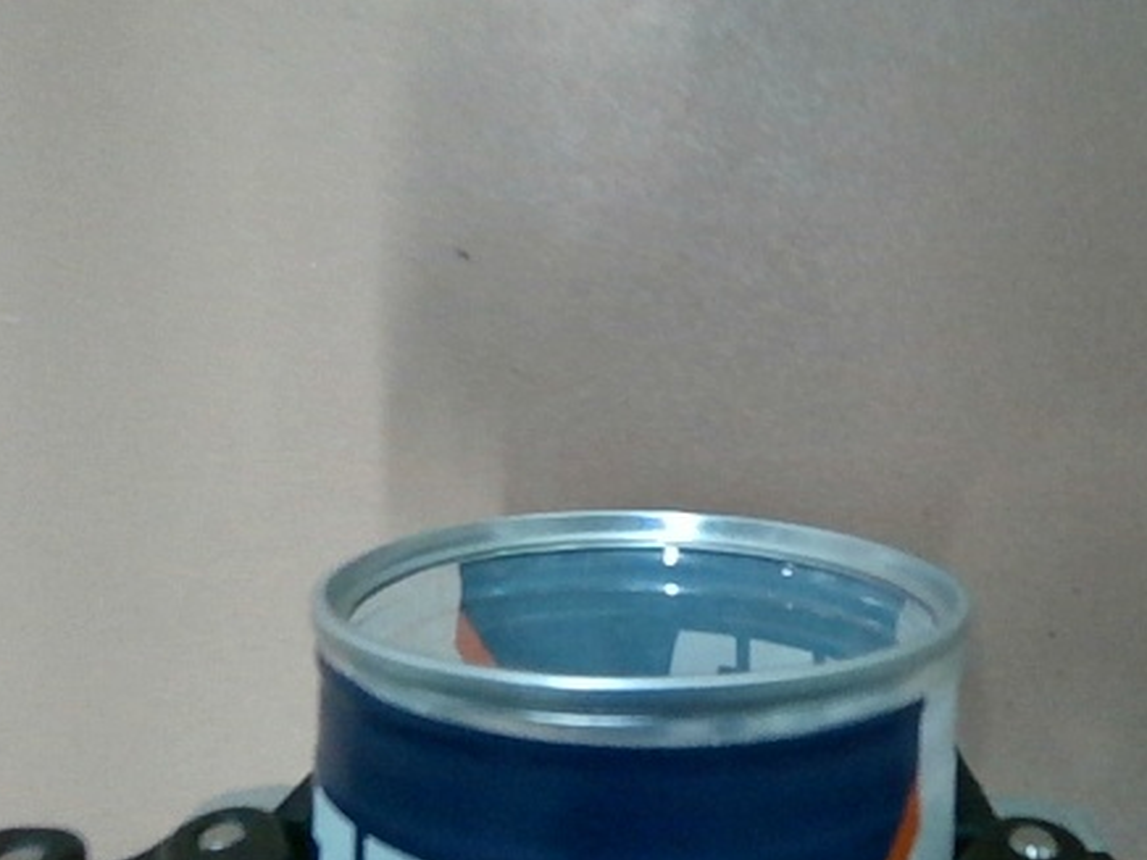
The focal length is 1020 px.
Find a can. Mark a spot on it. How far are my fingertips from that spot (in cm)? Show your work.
Where the fingertips would meet: at (659, 761), depth: about 16.4 cm
Can: at (637, 748), depth: about 8.8 cm
Ahead = object depth - fingertip depth = 8.8 - 16.4 = -7.6 cm
Right of the fingertips: about 0.3 cm
Down from the fingertips: about -3.0 cm
Total distance = sqrt(ahead^2 + right^2 + down^2) = sqrt((-7.6)^2 + 0.3^2 + (-3.0)^2) = 8.2 cm
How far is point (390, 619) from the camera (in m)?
0.142
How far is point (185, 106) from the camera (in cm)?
18.7
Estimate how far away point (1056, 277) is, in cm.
17.2
